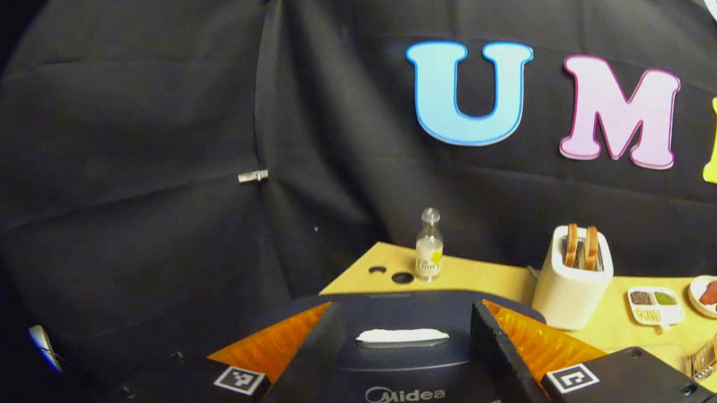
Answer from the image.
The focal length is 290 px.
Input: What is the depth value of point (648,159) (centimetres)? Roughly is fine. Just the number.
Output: 41
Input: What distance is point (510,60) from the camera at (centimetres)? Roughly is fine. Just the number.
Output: 54
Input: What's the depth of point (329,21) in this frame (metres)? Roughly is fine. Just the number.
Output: 0.74
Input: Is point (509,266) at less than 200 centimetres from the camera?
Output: yes
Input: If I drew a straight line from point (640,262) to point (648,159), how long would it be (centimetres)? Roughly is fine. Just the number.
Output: 34
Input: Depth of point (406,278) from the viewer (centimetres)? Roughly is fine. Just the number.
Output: 67
